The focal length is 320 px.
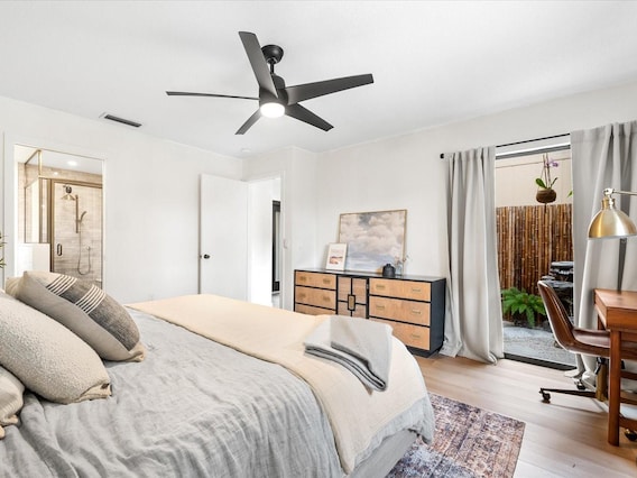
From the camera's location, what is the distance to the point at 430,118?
341 cm

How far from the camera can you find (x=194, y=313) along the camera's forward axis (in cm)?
210

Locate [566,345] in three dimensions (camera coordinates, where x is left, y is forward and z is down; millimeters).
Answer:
(-1751, 2331, 750)

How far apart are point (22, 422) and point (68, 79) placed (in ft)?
8.85

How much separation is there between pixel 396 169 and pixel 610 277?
7.26ft

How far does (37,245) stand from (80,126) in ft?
5.99

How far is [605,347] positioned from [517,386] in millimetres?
712

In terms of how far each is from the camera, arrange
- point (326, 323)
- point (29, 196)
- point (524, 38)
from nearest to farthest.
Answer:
point (326, 323) < point (524, 38) < point (29, 196)

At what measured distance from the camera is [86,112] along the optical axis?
10.1 ft

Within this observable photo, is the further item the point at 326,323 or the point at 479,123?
the point at 479,123

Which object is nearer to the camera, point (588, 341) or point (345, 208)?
point (588, 341)

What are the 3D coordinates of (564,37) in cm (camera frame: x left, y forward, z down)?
(-157, 211, -129)

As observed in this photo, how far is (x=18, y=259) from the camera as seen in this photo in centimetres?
351

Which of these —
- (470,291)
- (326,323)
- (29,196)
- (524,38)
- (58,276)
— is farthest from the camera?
(29,196)

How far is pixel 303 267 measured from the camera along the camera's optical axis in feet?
14.4

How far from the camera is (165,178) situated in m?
3.93

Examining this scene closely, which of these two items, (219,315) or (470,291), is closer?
(219,315)

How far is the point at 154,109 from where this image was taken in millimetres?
3049

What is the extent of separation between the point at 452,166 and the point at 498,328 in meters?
1.71

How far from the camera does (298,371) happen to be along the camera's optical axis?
120 cm

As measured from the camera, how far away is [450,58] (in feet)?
7.55

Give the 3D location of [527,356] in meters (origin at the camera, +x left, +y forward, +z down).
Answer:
(-2.12, 3.34, 1.20)

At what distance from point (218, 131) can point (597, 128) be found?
3.64 metres
